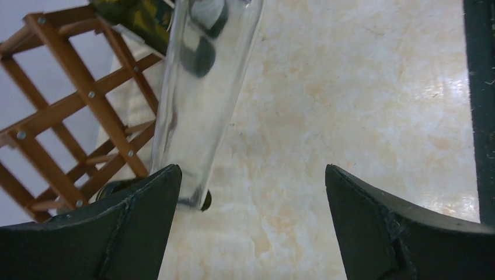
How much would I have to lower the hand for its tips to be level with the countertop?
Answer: 21.0 centimeters
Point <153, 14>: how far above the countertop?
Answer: 13.6 centimeters
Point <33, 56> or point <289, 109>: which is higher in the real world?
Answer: Point <33, 56>
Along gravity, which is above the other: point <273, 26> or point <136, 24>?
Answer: Point <136, 24>
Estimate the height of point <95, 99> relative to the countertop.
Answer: 15.0 centimeters
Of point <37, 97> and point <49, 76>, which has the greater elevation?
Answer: Point <37, 97>
